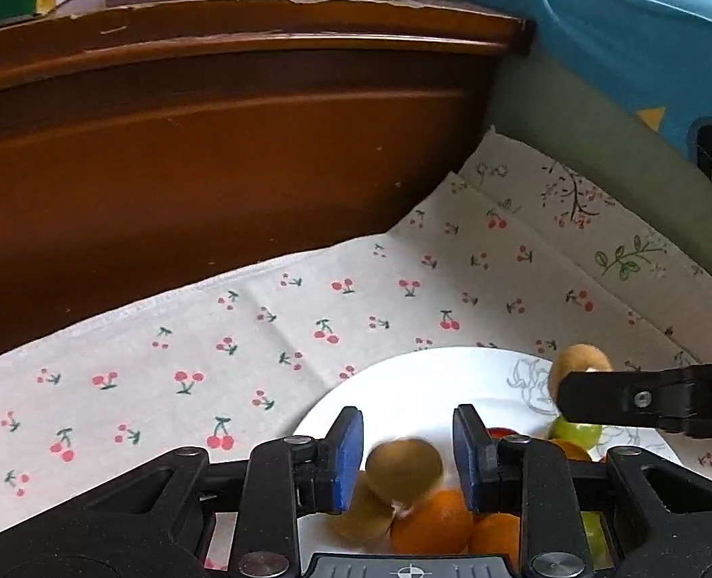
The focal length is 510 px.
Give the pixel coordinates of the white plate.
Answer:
(412, 378)

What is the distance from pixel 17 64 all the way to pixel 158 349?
16.4cm

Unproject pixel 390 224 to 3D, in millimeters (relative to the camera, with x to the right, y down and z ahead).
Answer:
(26, -50, 384)

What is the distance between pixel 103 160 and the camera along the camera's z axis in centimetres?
24.7

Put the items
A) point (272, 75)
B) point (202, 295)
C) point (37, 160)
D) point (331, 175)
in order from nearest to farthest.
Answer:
point (37, 160) → point (272, 75) → point (202, 295) → point (331, 175)

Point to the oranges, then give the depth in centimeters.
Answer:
(432,526), 16.8 centimeters

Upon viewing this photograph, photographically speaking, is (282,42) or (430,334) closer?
(282,42)

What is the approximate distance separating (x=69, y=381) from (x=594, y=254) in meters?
0.308

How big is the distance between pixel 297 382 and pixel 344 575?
0.640 ft

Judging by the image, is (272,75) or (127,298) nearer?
(272,75)

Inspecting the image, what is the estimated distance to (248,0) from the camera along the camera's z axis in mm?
218

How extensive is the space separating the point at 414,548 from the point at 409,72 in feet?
0.905

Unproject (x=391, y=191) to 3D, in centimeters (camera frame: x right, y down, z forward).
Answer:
(2.5, -7.2, 36.4)

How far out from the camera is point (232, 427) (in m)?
0.226

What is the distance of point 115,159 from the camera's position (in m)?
0.251

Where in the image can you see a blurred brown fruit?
[405,465]

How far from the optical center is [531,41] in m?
0.316

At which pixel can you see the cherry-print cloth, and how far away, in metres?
[142,371], 0.241 metres

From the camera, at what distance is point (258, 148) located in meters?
0.292

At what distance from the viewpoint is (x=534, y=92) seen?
1.070 feet

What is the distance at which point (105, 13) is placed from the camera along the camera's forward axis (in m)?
0.188
